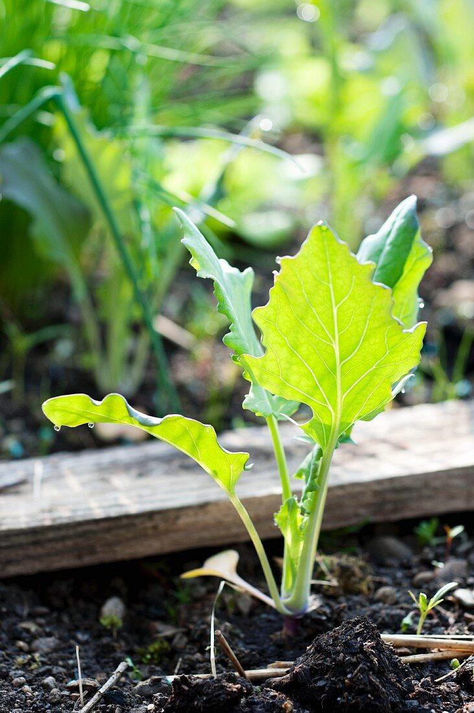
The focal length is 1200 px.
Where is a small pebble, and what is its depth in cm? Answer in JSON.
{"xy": [388, 549], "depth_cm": 52.9}
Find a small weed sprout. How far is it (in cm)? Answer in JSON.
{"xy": [430, 603], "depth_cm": 44.0}
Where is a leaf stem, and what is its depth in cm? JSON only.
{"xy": [284, 496], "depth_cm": 45.1}
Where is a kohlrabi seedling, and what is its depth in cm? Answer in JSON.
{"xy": [296, 365], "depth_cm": 40.1}
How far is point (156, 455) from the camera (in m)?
0.565
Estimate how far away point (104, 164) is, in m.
0.592
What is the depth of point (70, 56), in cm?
68.1
